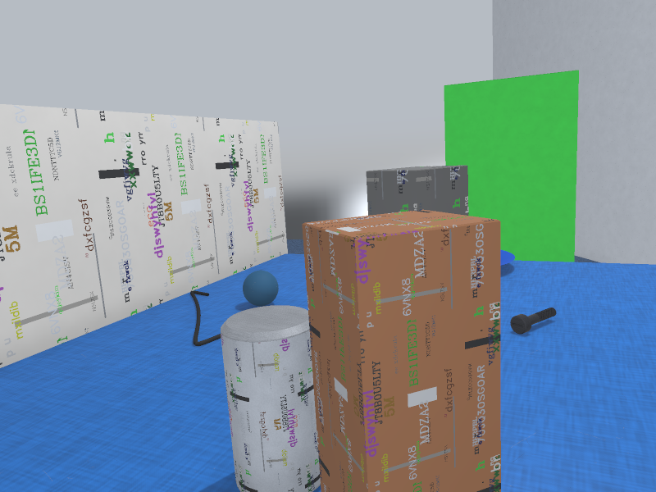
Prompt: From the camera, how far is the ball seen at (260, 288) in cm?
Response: About 77.8 cm.

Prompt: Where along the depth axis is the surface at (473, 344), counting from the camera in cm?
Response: About 24.9 cm.

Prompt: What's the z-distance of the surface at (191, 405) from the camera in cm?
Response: About 48.9 cm.

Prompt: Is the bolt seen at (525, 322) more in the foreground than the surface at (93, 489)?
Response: No.

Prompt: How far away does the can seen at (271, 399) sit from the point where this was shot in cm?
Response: About 32.4 cm.

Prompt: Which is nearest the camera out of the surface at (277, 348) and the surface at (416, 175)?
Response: The surface at (277, 348).

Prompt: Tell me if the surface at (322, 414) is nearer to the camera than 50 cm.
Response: Yes.

